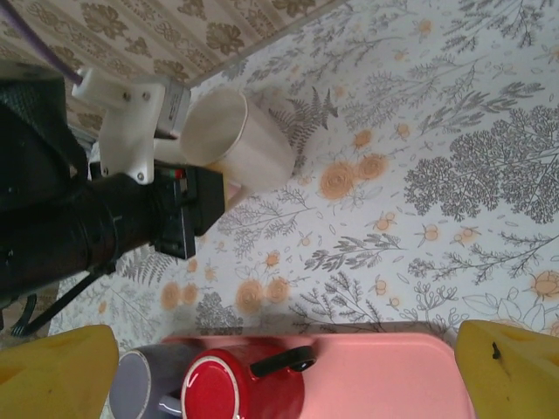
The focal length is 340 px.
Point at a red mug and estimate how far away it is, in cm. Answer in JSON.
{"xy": [243, 381], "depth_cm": 27.8}
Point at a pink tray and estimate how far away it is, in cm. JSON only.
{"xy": [368, 375], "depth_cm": 30.3}
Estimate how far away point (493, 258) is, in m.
0.280
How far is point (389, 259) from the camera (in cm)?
32.9
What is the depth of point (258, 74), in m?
0.534
